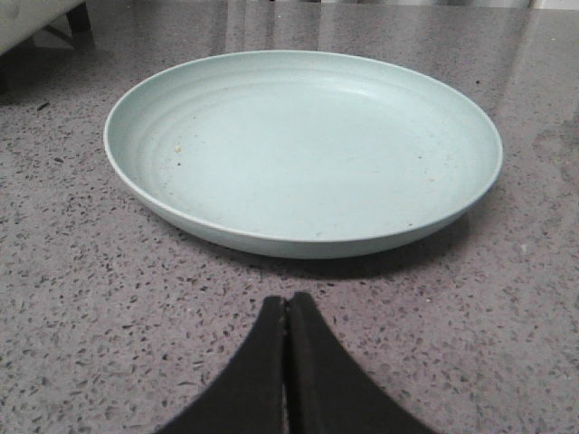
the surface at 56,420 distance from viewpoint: 5.4 in
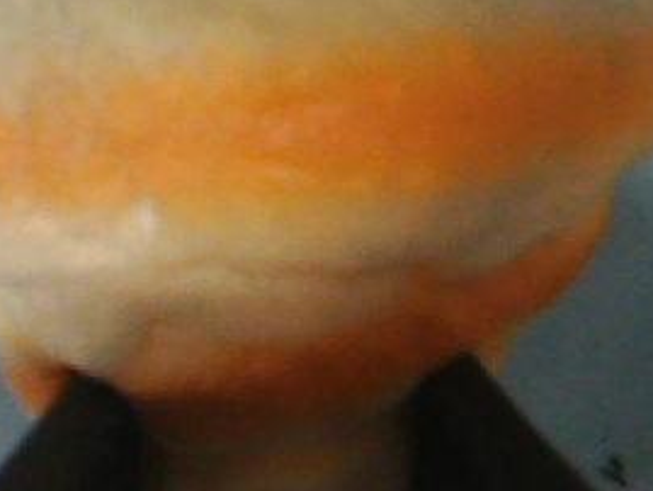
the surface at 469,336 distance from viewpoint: 4.4 in
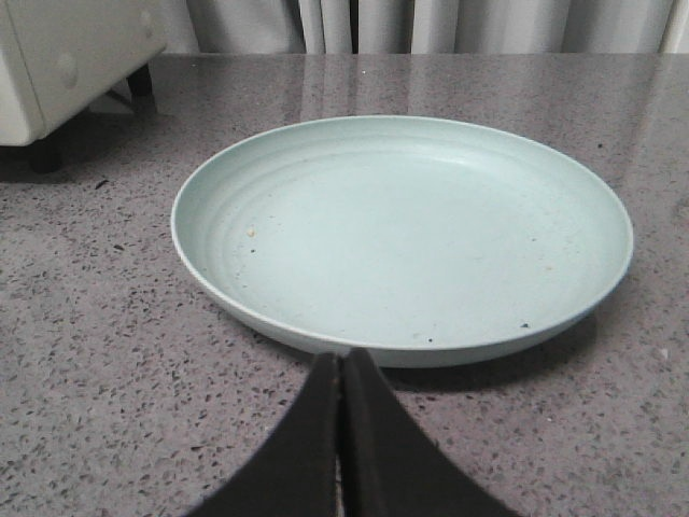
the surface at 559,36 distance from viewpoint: 22.0 in
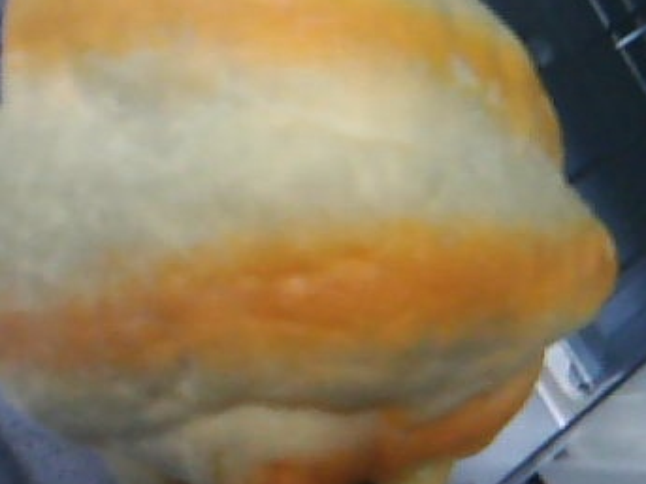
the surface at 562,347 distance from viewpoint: 9.4 in
